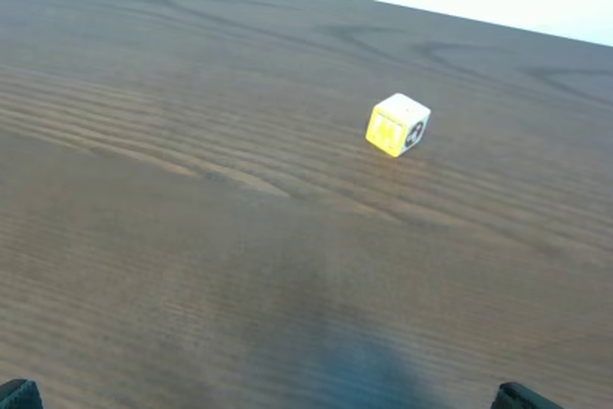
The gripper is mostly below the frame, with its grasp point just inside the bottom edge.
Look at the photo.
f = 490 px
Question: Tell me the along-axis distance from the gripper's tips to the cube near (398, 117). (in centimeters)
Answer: That'd be 27.2 centimeters.

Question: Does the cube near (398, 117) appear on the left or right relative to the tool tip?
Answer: For the cube near (398, 117), it's right.

